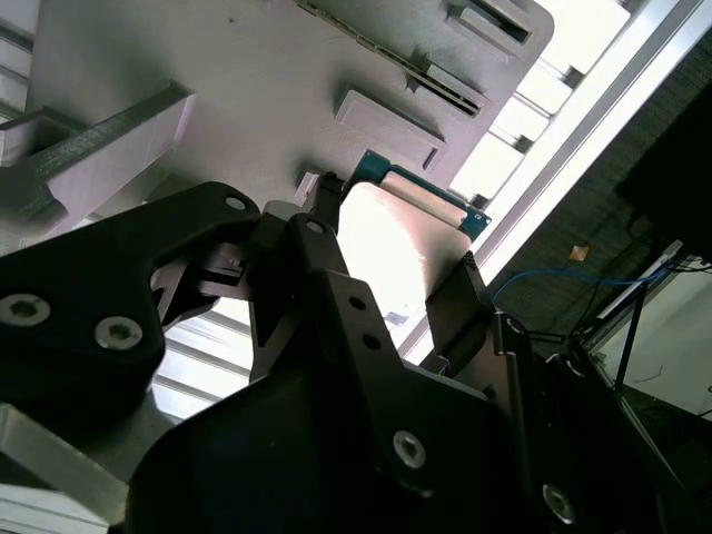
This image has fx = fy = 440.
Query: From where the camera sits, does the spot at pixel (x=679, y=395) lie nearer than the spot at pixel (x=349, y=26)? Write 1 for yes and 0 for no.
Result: 0
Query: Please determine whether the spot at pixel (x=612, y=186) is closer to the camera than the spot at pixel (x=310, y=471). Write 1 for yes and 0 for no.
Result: 0
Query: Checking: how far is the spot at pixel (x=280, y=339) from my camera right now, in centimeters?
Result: 9.8
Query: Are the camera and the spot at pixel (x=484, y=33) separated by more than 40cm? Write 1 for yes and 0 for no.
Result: 0
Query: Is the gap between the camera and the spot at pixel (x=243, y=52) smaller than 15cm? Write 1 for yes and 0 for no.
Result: 0
